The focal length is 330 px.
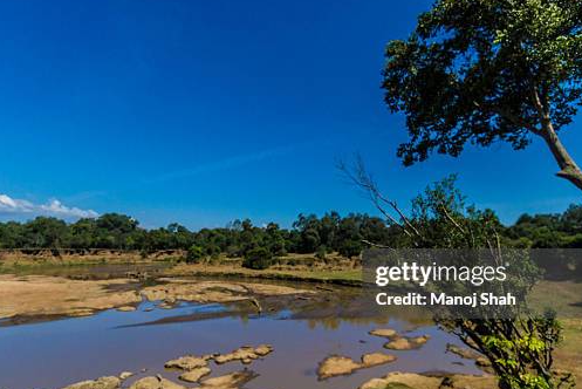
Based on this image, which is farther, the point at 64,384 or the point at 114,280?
the point at 114,280

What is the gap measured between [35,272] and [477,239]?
71373 mm

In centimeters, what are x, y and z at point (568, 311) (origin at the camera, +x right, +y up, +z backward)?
(2165, -910, -2524)

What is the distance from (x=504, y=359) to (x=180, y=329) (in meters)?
22.9

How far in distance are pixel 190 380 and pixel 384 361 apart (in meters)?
9.92

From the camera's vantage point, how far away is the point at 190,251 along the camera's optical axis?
72.1 metres

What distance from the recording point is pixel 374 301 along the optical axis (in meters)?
34.5

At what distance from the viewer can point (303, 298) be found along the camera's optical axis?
121 ft

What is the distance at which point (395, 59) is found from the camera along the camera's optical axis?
922 centimetres

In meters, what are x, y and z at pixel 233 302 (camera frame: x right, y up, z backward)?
(-5.85, -11.19, -34.10)

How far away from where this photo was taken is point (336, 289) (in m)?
42.0

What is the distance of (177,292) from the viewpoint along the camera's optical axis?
38.9m

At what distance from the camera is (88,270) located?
6427 centimetres

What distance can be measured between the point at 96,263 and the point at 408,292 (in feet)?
276

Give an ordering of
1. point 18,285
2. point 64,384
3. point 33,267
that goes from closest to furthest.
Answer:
1. point 64,384
2. point 18,285
3. point 33,267

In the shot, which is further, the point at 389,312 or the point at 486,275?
the point at 389,312

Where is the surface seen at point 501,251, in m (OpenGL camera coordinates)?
(4.38, -1.19, -6.79)

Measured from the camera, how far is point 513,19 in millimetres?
7038

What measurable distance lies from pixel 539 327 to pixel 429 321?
21.7 metres

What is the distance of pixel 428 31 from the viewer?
8.70 meters

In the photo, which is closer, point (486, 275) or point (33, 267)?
point (486, 275)

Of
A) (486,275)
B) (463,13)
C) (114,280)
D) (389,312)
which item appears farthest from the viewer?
(114,280)

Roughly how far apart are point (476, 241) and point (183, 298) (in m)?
35.1
